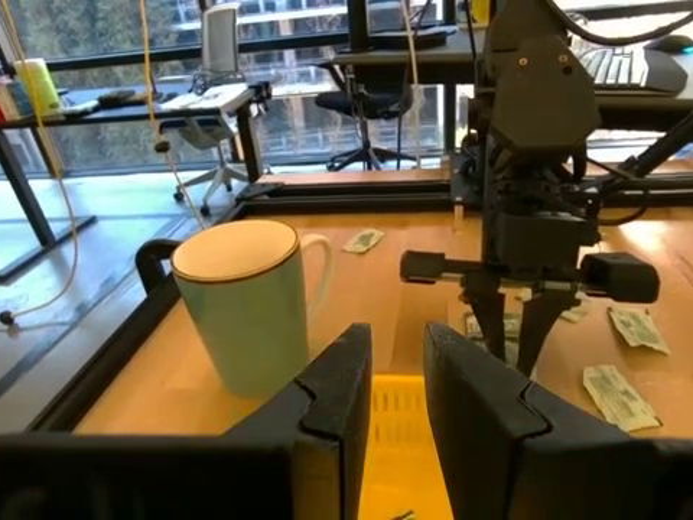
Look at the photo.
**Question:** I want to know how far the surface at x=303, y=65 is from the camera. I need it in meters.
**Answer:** Roughly 3.04 metres.

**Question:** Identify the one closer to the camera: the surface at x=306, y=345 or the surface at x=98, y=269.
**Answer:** The surface at x=306, y=345.

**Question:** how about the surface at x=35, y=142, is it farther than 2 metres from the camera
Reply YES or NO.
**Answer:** YES.

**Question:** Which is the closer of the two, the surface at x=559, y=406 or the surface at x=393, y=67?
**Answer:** The surface at x=559, y=406.

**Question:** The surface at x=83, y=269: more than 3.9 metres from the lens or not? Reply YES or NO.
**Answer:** NO.

